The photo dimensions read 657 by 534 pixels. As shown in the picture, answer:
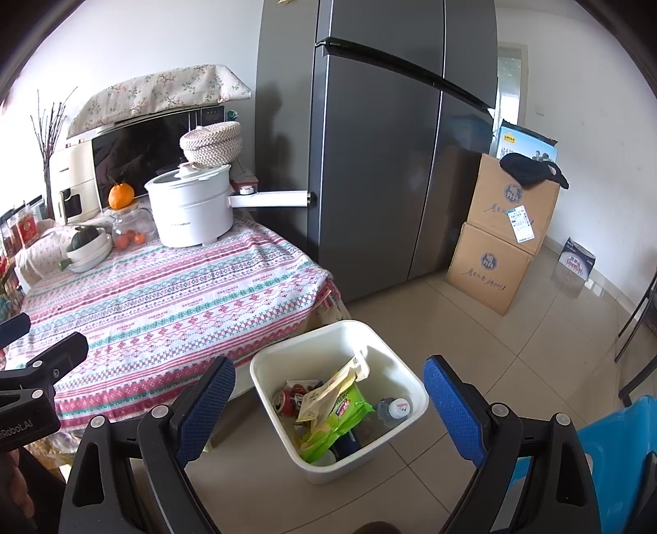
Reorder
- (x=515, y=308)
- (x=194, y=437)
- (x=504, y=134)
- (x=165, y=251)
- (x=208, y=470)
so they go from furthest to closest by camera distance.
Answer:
(x=515, y=308), (x=504, y=134), (x=165, y=251), (x=208, y=470), (x=194, y=437)

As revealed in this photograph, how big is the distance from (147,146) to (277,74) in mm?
466

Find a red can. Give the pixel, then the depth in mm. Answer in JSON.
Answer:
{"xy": [286, 401], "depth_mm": 420}

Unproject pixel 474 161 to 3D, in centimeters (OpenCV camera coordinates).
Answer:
(59.7, -52.7, 82.4)

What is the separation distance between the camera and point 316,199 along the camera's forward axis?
60.5cm

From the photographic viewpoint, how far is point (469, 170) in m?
0.834

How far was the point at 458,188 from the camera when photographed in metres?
0.859

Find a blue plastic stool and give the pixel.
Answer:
(616,444)

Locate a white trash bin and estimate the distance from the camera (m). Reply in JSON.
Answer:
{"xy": [403, 370], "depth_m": 0.382}

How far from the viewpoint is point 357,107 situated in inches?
19.11

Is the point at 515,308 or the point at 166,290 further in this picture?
the point at 515,308

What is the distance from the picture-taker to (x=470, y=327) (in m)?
0.838

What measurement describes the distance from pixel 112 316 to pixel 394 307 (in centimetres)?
85.9

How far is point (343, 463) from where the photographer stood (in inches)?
10.02

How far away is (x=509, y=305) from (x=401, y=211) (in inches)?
24.35

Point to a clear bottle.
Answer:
(396, 407)

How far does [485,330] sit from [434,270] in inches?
14.29

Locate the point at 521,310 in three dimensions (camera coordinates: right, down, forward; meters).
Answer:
(0.897, 0.102, 0.936)

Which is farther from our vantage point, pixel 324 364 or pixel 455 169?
pixel 455 169

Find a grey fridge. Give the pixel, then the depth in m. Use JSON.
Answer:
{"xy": [378, 164], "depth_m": 0.611}

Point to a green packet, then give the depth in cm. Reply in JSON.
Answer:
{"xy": [349, 409], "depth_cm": 32.4}

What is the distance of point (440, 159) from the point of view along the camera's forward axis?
72.0cm

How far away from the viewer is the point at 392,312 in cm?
88.2
